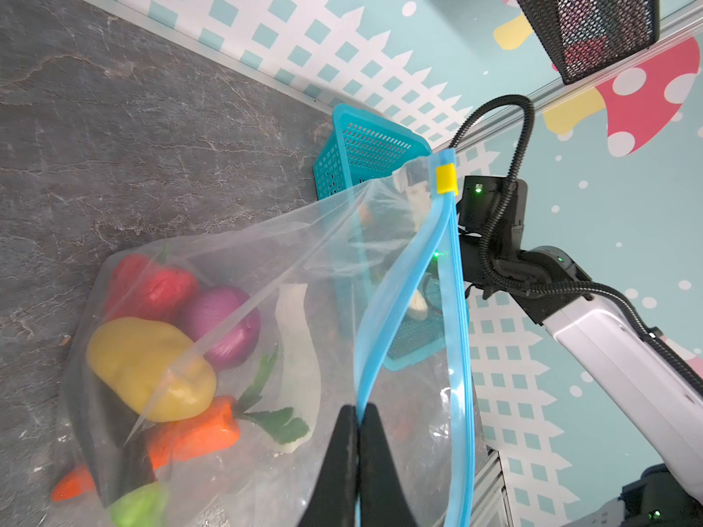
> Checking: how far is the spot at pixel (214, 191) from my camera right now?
14.7 inches
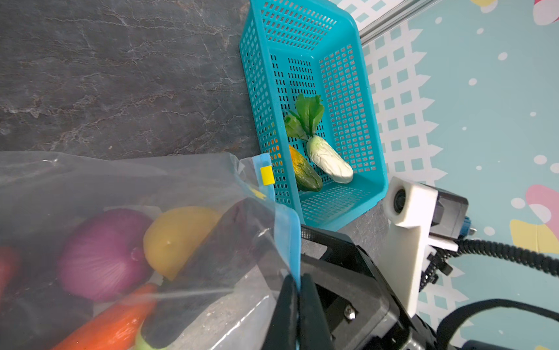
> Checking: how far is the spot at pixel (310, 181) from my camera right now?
15.3 inches
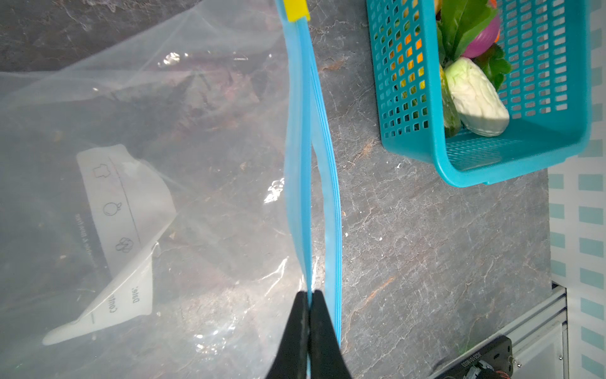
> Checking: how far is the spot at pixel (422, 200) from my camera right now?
12.0 inches
